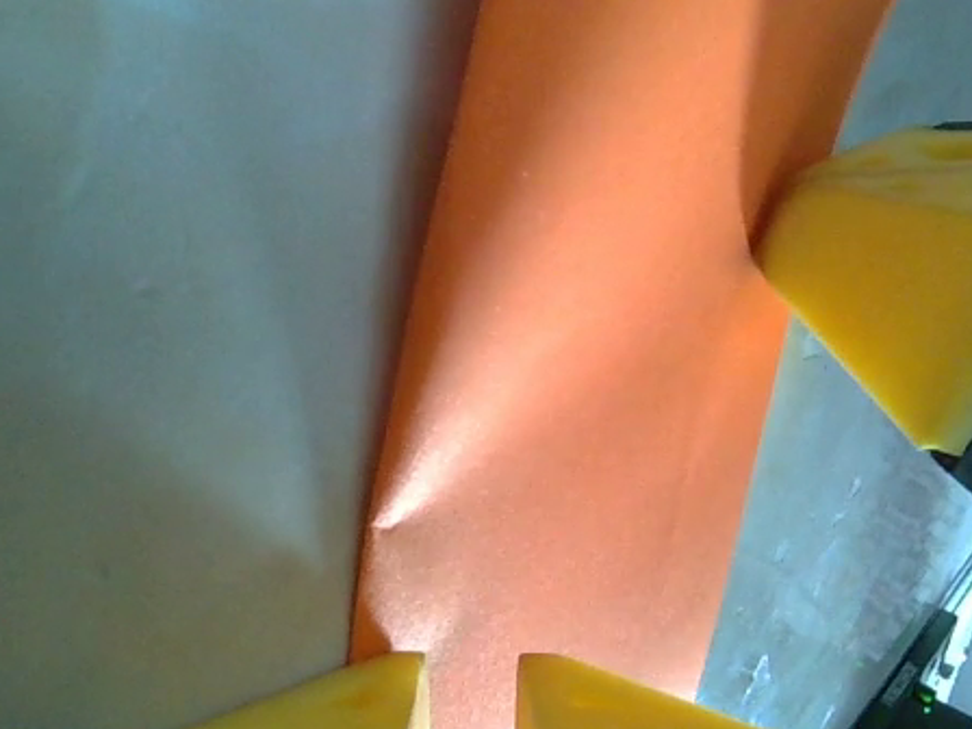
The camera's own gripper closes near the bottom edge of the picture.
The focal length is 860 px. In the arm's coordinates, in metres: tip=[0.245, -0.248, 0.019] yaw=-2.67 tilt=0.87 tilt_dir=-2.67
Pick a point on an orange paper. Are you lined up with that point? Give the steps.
Orange paper: at (684, 7)
Going straight down, the gripper lands at: (428, 665)
Gap right in the picture ≈ 0.037 m
Gap up in the picture ≈ 0.069 m
Picture right, in the arm's axes = (cos(yaw), sin(yaw)) = (cos(-2.67), sin(-2.67)) = (-0.891, -0.454)
Picture up, in the arm's axes = (-sin(yaw), cos(yaw)) = (0.454, -0.891)
Move = gap right × picture right + gap up × picture up = 0.037 × (-0.891, -0.454) + 0.069 × (0.454, -0.891) = (-0.002, -0.078) m
New position = tip + move = (0.245, -0.248) + (-0.002, -0.078) = (0.243, -0.326) m
Length of the move = √((-0.002)² + (-0.078)²) = 0.078 m
Lined up (within 0.02 m)? 0.078 ≥ 0.02, so no
